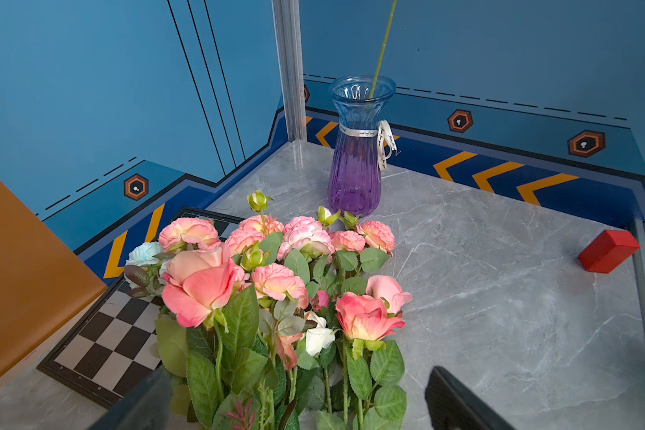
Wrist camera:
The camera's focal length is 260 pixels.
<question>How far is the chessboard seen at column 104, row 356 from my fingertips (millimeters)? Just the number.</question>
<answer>378</answer>
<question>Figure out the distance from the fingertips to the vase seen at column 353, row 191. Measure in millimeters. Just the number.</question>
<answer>428</answer>
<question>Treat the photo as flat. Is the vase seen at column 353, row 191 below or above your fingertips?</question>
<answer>above</answer>
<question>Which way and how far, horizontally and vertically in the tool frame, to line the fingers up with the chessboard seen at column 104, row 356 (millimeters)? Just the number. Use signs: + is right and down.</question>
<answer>(-259, 209)</answer>
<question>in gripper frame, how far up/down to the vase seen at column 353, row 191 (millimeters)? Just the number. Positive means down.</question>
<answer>71</answer>
